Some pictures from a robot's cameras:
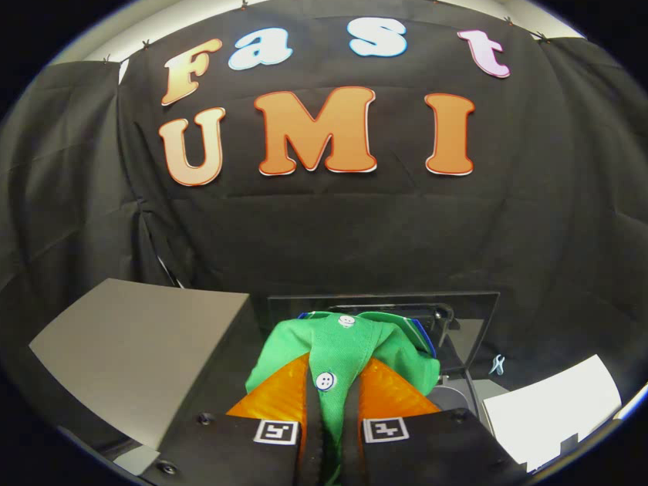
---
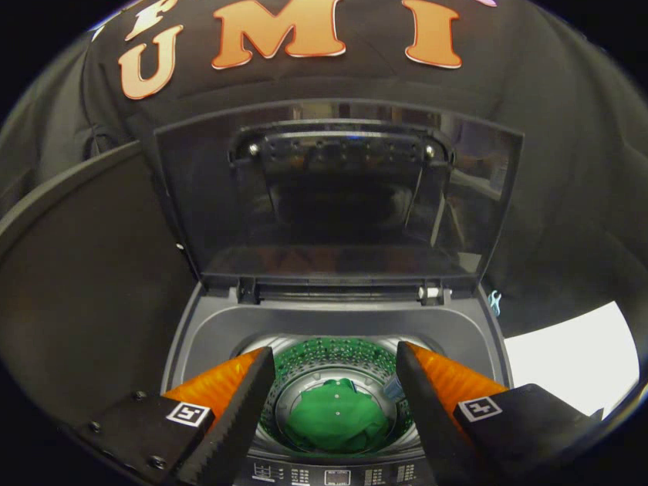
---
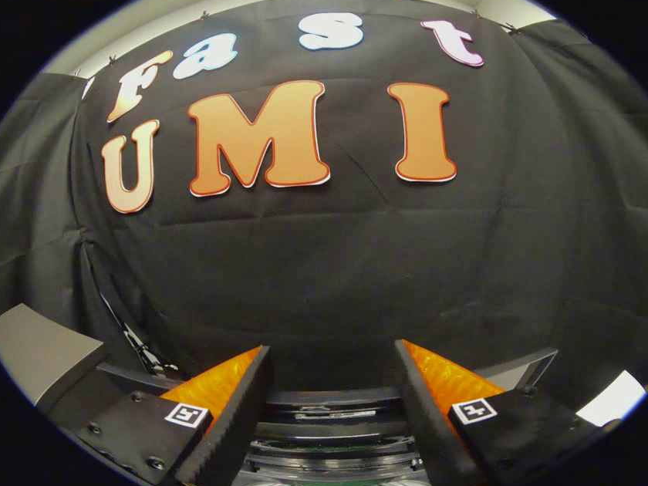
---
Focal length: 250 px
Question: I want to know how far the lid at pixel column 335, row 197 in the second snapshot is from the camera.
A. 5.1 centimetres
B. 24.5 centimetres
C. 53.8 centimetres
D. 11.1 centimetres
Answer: B.

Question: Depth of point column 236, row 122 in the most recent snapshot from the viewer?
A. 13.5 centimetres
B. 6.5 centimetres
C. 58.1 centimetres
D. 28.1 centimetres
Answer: C.

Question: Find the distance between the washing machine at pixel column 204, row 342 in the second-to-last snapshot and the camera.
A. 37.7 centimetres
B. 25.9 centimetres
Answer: B.

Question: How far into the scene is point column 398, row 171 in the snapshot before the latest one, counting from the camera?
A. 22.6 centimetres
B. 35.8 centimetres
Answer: A.

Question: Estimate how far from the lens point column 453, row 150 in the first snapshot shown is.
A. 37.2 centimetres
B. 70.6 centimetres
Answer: B.

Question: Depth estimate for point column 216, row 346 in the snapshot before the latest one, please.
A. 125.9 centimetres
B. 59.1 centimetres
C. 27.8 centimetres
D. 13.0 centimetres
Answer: C.

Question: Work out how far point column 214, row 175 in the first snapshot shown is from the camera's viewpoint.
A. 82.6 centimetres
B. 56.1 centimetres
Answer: A.

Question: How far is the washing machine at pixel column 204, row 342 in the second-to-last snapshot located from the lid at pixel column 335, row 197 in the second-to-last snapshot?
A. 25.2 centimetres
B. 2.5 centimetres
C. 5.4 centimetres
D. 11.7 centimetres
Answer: A.

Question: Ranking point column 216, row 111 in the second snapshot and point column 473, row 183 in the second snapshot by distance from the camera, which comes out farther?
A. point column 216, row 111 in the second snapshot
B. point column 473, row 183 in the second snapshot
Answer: A.

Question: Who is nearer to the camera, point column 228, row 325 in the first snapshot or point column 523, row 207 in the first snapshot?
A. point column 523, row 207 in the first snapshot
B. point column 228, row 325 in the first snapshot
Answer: B.

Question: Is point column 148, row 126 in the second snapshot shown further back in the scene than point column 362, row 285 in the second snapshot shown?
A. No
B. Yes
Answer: B.

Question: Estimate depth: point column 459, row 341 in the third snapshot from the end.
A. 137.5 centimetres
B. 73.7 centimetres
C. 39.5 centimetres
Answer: C.

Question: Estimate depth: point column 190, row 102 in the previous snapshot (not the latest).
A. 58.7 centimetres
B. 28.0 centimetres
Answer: A.

